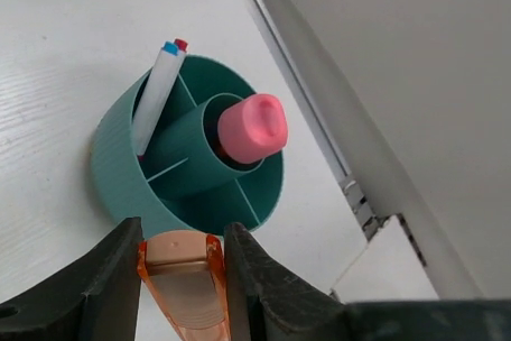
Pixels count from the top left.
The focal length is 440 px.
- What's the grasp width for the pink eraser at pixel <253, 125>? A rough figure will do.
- 5 cm.
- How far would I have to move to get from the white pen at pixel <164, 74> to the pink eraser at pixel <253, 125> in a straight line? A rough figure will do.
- 8 cm.
